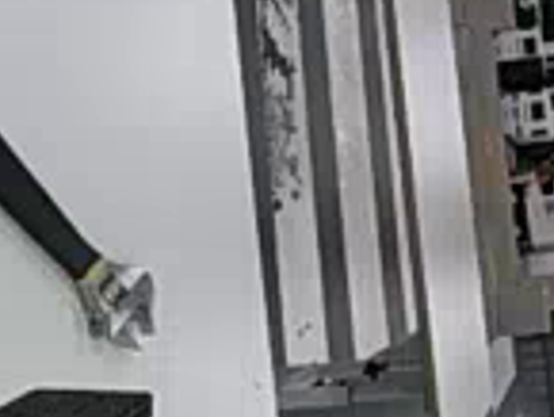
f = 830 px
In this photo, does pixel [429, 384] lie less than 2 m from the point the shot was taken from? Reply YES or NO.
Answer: YES
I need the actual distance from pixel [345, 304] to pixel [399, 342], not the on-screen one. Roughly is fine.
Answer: 0.8 m
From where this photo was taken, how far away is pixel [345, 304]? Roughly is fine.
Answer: 3.3 m
